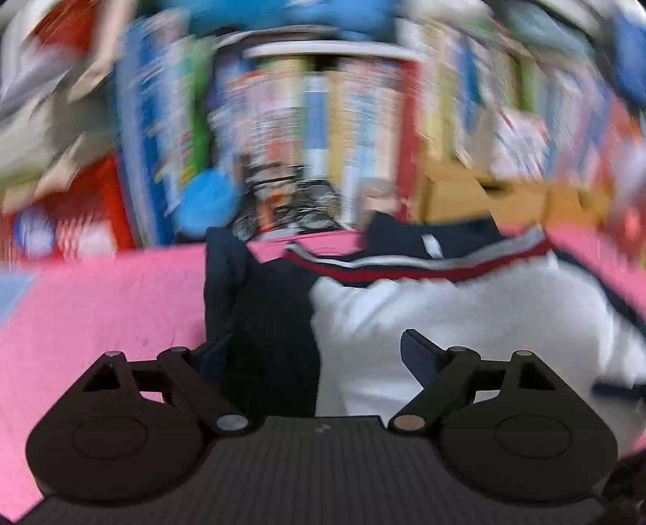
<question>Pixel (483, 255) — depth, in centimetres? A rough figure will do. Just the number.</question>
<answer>27</answer>
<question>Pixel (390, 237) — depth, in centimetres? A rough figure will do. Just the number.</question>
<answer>29</answer>
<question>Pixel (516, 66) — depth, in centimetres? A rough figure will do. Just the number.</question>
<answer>33</answer>
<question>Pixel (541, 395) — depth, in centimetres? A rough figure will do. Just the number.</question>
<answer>6</answer>
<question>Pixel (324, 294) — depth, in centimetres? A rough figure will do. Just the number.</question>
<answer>22</answer>
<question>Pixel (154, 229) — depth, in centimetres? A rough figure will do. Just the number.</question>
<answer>33</answer>
